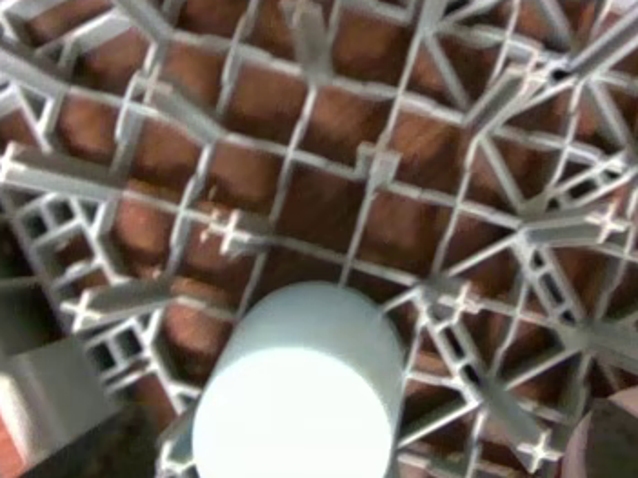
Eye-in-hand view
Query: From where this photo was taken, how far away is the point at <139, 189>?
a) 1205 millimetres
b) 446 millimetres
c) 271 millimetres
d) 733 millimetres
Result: c) 271 millimetres
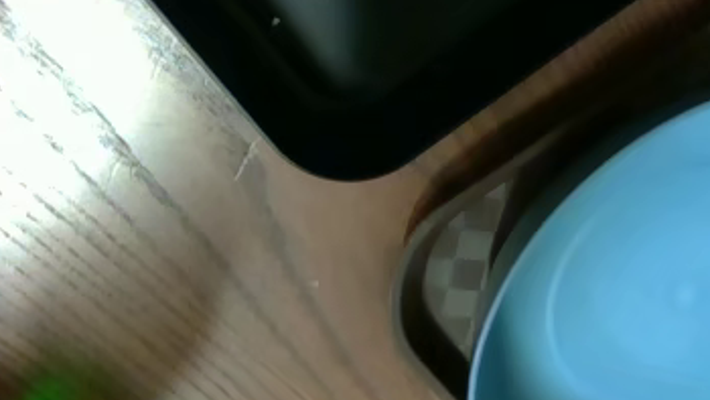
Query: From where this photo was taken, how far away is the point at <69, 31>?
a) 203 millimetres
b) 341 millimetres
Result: a) 203 millimetres
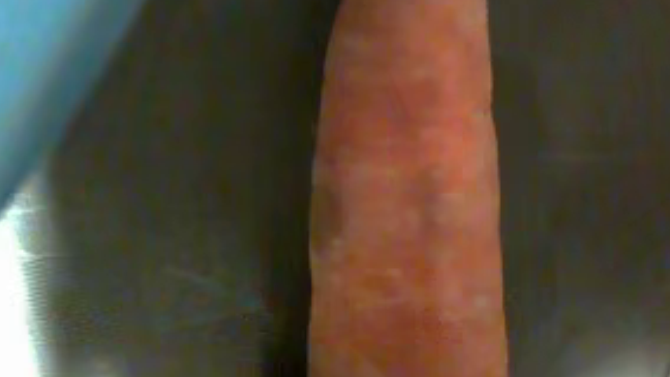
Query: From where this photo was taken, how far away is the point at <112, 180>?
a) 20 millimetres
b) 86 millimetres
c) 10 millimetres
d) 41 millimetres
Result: b) 86 millimetres
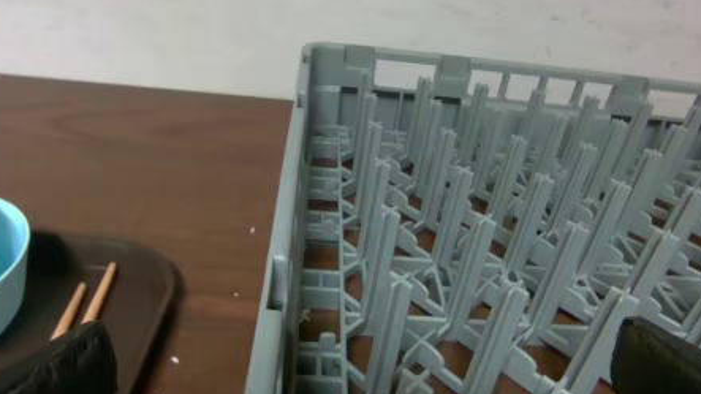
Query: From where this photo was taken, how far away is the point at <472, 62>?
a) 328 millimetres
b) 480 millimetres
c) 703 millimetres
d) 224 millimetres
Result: b) 480 millimetres
